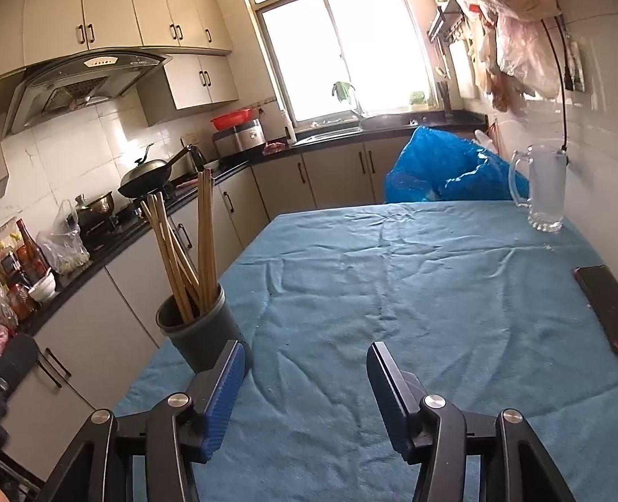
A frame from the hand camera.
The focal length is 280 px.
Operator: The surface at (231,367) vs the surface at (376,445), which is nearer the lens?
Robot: The surface at (231,367)
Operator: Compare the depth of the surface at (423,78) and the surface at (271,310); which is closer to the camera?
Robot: The surface at (271,310)
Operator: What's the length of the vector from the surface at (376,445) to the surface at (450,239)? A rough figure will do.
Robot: 36cm
